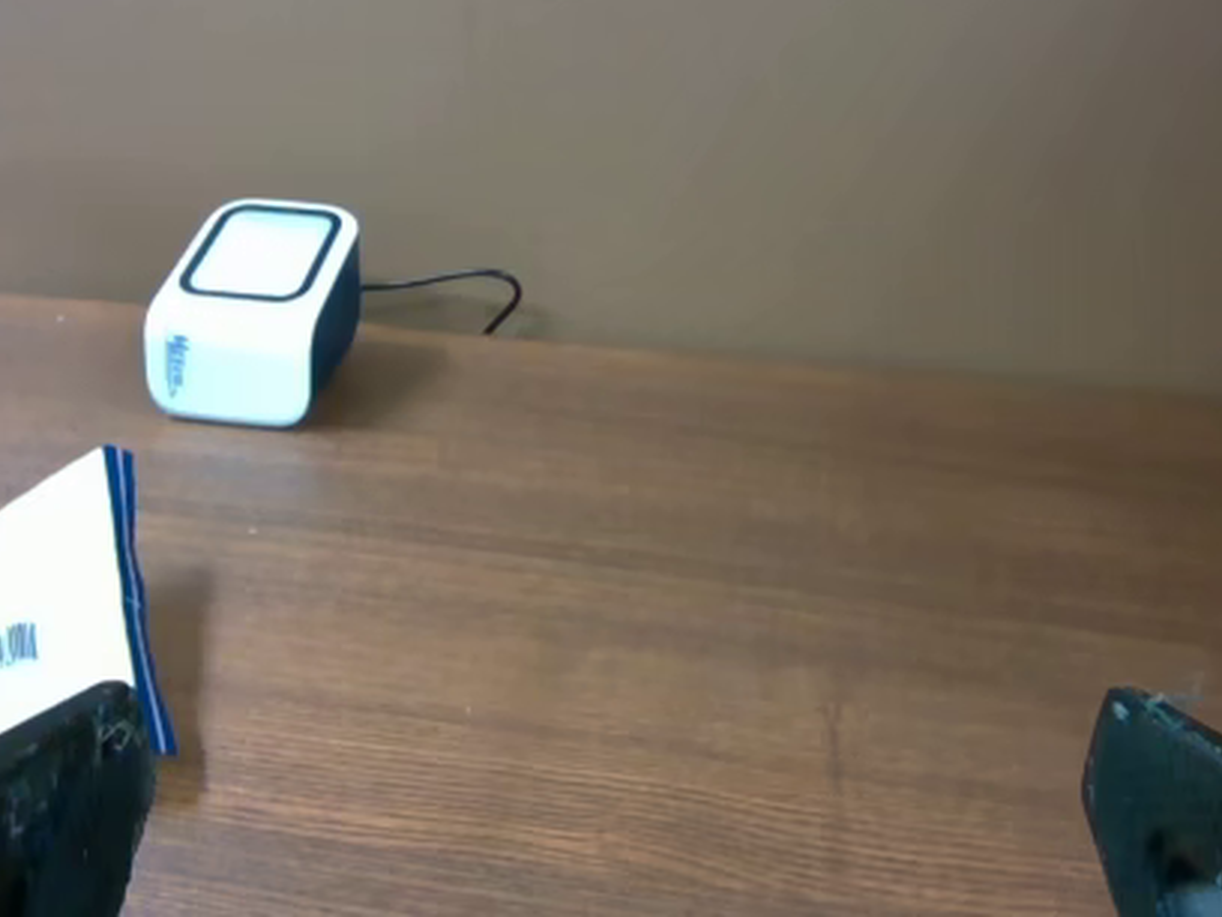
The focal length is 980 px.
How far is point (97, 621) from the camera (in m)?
0.32
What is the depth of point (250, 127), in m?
0.60
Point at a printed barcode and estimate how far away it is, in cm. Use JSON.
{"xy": [1, 648], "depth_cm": 30.1}
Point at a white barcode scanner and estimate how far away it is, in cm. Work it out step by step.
Position in the image: (259, 301)
Edge pixels: (153, 301), (359, 321)
Span in pixels = √((359 - 153)² + (321 - 301)²) = 207 px
True span ≈ 10.7 cm
Depth = focal length · true span / span in pixels = 980 · 10.7 / 207 = 50.7 cm
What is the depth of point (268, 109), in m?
0.60
